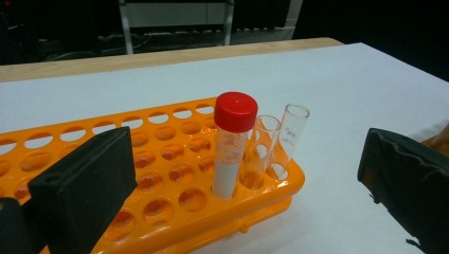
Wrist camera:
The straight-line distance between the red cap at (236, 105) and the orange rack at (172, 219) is 8.1 centimeters.
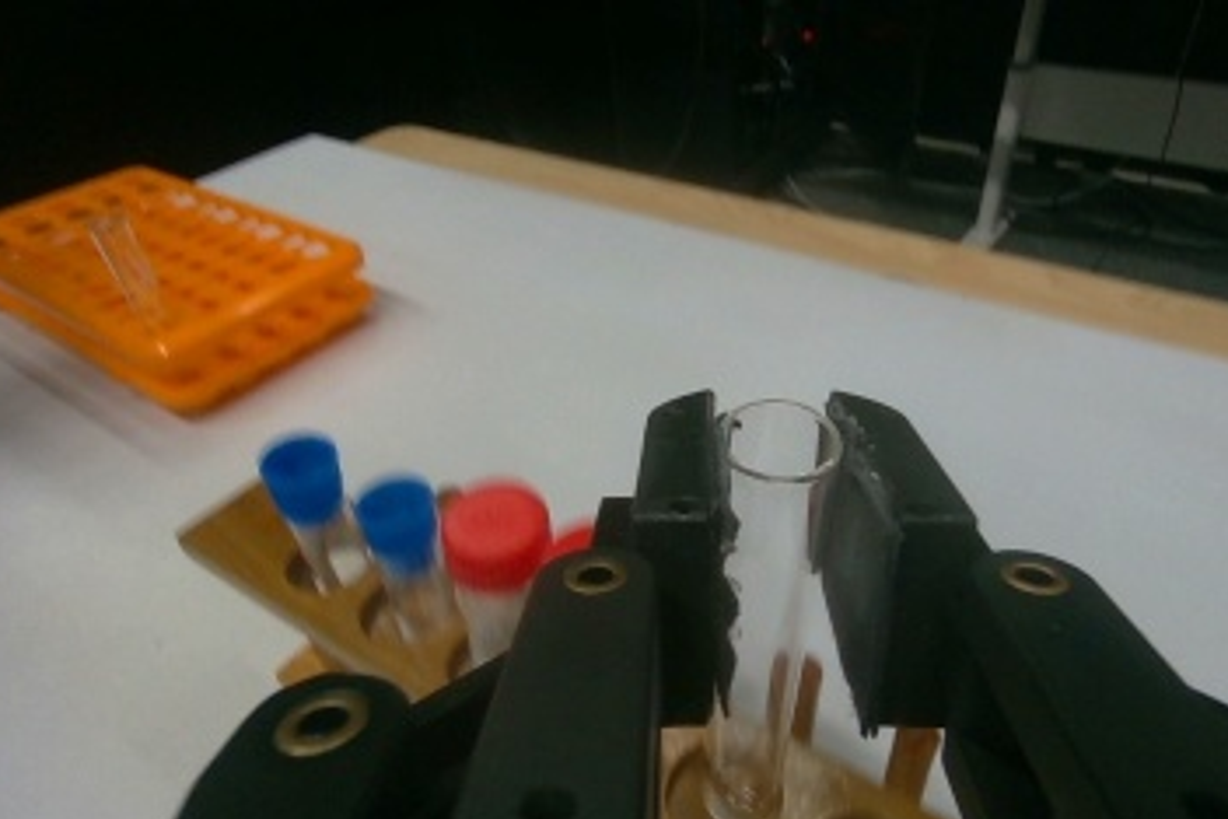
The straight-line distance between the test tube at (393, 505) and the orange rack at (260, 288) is 29.1 centimeters.
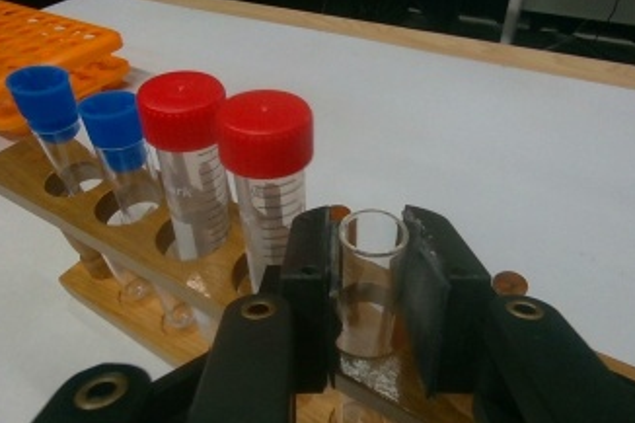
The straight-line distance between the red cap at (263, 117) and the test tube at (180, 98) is 2.4 centimeters.
